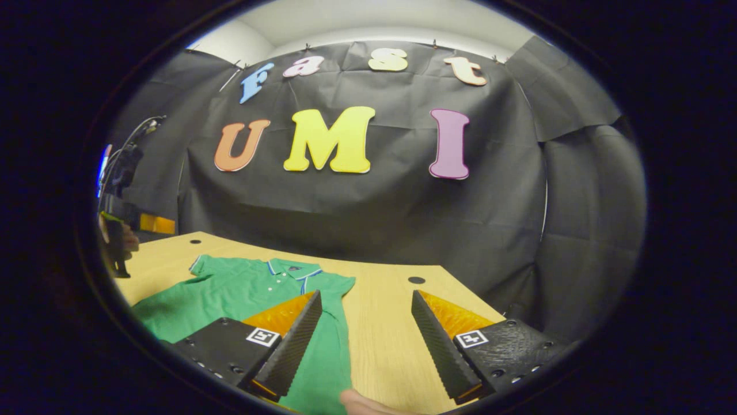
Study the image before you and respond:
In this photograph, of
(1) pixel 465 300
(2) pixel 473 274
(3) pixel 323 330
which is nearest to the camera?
(3) pixel 323 330

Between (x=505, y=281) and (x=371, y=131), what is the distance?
2.799 feet

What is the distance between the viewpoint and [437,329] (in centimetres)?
8.1

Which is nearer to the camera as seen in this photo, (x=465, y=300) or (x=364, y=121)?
(x=465, y=300)

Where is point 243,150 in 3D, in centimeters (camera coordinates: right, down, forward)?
(-57.0, -31.7, 64.2)

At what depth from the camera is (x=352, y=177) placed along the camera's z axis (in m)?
0.64

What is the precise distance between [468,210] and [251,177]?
0.87 metres

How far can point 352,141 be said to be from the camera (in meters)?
0.63

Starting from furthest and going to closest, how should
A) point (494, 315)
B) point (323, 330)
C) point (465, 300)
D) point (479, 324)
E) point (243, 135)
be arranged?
point (243, 135)
point (465, 300)
point (494, 315)
point (323, 330)
point (479, 324)

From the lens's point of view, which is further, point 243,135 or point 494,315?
point 243,135

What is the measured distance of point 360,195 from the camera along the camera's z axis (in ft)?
2.08

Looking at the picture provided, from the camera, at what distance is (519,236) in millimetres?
527

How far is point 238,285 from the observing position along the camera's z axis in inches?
13.00

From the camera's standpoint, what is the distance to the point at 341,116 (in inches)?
24.86

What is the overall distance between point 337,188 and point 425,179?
0.31 metres

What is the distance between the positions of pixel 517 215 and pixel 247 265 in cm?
95.6

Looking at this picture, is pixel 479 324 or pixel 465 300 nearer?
pixel 479 324

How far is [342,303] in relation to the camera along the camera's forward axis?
36.8cm

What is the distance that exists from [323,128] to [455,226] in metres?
0.65

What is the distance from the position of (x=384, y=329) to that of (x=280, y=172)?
68.2 cm

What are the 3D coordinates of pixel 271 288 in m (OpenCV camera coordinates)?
(-0.240, 0.210, 0.366)

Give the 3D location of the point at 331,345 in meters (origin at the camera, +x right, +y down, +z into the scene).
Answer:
(-0.063, 0.248, 0.221)

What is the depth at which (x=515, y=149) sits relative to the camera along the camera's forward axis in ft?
1.77
